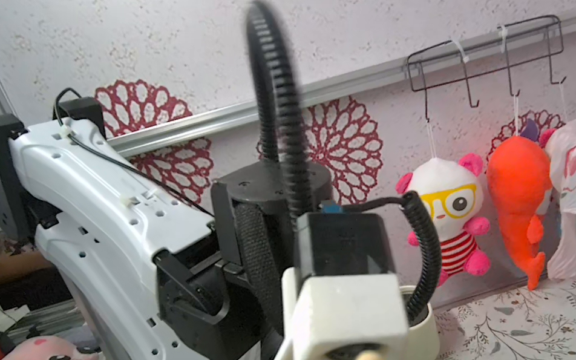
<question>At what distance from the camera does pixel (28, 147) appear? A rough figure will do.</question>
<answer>39 centimetres.</answer>
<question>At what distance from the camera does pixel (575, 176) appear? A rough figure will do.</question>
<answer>33 centimetres.</answer>
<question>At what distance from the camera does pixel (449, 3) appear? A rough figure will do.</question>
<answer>63 centimetres.</answer>
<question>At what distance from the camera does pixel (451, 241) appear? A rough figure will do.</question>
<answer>59 centimetres.</answer>
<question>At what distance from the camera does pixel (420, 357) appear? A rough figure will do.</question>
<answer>50 centimetres.</answer>
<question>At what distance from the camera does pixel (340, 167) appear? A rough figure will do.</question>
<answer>69 centimetres.</answer>
